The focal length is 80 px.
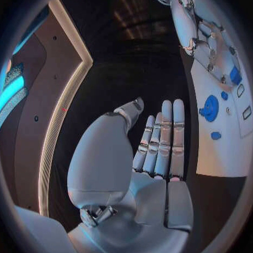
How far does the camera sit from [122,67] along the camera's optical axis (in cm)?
104.4

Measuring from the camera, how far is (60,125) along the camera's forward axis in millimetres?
1022

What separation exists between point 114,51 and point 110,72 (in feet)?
2.16

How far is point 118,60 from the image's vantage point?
115.7 cm

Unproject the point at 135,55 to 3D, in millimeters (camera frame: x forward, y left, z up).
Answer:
(1066, -152, 1005)

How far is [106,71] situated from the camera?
114.6 centimetres

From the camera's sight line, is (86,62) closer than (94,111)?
No

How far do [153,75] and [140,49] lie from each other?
690 mm

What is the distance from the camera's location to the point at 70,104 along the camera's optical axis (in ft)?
3.81

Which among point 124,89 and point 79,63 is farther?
point 79,63

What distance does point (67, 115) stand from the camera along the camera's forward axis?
108.1 cm

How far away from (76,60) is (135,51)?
4.277 ft

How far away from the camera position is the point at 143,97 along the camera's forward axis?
2.529 feet

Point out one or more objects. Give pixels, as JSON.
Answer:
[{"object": "flat open palm", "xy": [153, 162]}]

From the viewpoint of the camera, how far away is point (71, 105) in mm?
1148

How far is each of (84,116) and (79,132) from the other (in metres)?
0.20

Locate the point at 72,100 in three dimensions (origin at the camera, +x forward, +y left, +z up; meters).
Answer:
(1.186, 1.051, 0.417)
